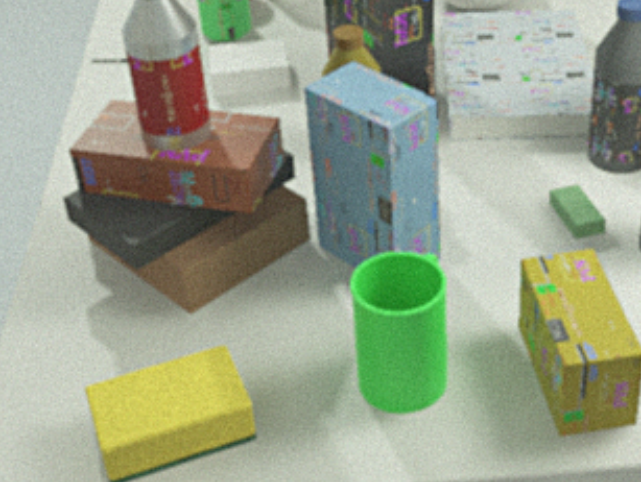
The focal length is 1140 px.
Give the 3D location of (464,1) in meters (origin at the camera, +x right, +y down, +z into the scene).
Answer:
(0.181, -0.302, 1.414)

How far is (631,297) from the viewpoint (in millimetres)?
1000

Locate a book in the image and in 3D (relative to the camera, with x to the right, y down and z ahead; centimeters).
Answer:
[516, 76], at (21.9, -18.4, 125.6)

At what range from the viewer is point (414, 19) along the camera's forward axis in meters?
1.205

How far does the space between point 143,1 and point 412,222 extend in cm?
29.6

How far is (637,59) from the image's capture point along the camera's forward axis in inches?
42.03

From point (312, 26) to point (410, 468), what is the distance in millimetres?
732

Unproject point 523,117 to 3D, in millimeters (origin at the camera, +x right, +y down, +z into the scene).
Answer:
(215, -131, 1196)

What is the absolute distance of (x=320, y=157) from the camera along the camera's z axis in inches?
39.94

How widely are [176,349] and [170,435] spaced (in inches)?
5.33

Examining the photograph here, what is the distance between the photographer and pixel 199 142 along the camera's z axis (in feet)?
3.329

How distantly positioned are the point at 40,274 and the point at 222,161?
0.735ft

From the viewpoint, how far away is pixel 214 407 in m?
0.881

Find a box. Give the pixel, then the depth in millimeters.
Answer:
(249, 67), 1309 millimeters

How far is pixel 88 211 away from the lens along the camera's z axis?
102.8 cm

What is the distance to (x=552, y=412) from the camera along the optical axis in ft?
2.932

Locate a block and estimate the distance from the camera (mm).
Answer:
(577, 211), 1073 mm
